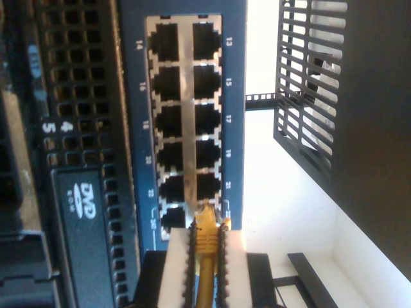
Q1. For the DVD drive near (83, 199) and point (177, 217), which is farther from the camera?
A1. point (177, 217)

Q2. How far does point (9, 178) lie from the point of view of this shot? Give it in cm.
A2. 13.1 cm

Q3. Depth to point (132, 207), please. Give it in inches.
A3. 5.9 in

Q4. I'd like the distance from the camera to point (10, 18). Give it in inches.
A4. 4.6 in

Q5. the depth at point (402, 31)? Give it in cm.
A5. 29.2 cm

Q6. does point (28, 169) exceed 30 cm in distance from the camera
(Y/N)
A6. N

